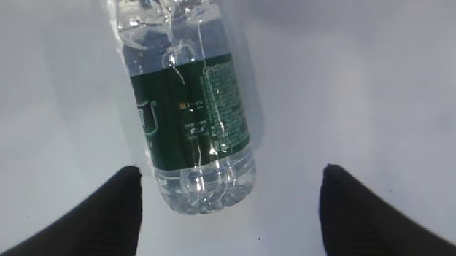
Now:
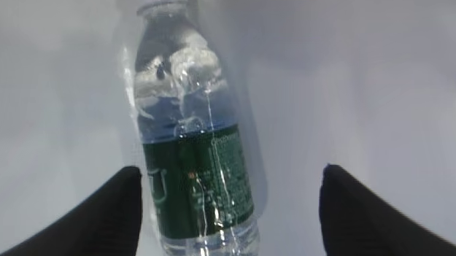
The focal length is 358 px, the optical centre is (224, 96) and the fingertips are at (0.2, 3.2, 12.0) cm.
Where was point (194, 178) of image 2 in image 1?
[186, 108]
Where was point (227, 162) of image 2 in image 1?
[220, 92]
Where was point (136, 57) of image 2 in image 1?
out of view
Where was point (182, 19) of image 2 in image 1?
out of view
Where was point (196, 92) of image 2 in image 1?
[185, 18]
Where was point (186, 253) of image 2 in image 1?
[181, 183]
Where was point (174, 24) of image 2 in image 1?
out of view
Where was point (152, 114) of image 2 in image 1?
[138, 42]
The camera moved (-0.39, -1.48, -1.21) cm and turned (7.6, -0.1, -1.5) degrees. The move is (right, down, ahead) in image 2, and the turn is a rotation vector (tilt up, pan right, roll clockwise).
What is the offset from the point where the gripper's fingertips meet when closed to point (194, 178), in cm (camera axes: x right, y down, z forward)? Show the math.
Same point in image 1: (186, 108)
Lens distortion: small
Corrected for the turn = (186, 108) rotated by (-7.6, 0.1, 1.5) degrees = (185, 155)
Shift in y = 155 - 178 = -23 px
Pixels from centre = 155 - 96 = 59 px
Depth = (focal length · move down - pixels from centre · move ahead) / shift = (358 · (-1.48) - 59 · (-1.21)) / (-23) = (-529.84 - (-71.39)) / (-23) = -458.45 / (-23) = 19.9 cm
Right of the camera = (x - centre x) · depth / focal length = (194 - 224) · 19.9 / 358 = -1.7 cm
Down from the camera = (y - centre y) · depth / focal length = (178 - 96) · 19.9 / 358 = 4.6 cm
Offset = (right, down, depth) - fingertips = (-1.7, 4.6, 19.9) - (0.2, 3.2, 12.0) = (-1.9, 1.4, 7.9) cm
Between the fingers? no
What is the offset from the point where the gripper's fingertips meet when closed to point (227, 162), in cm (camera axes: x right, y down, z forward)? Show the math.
Same point in image 1: (220, 92)
Lens distortion: small
Corrected for the turn = (220, 92) rotated by (-7.6, 0.1, 1.5) degrees = (220, 140)
Shift in y = 140 - 162 = -22 px
Pixels from centre = 140 - 96 = 44 px
Depth = (focal length · move down - pixels from centre · move ahead) / shift = (358 · (-1.48) - 44 · (-1.21)) / (-22) = (-529.84 - (-53.24)) / (-22) = -476.6 / (-22) = 21.7 cm
Right of the camera = (x - centre x) · depth / focal length = (227 - 224) · 21.7 / 358 = 0.2 cm
Down from the camera = (y - centre y) · depth / focal length = (162 - 96) · 21.7 / 358 = 4.0 cm
Offset = (right, down, depth) - fingertips = (0.2, 4.0, 21.7) - (0.2, 3.2, 12.0) = (0.0, 0.8, 9.7) cm
Between the fingers? no
